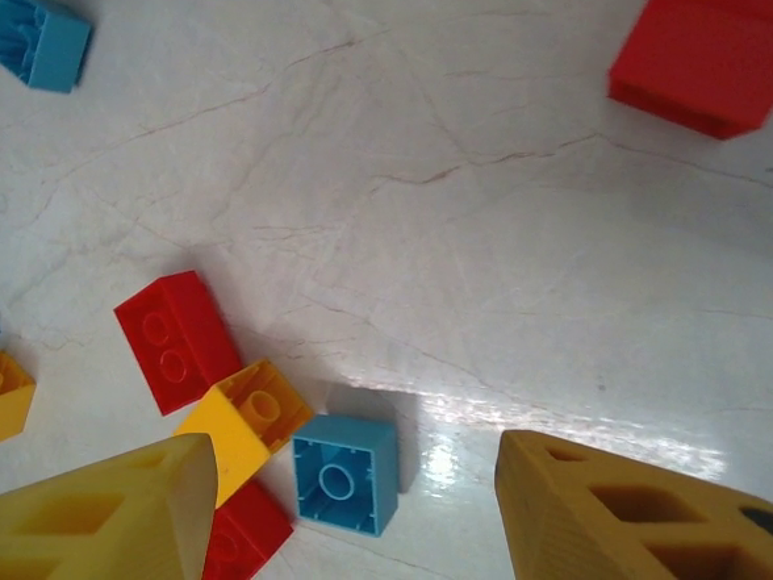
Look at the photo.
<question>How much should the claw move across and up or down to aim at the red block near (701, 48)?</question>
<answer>right 71 millimeters, then up 66 millimeters</answer>
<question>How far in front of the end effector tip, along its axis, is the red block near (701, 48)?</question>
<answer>roughly 47 millimeters</answer>
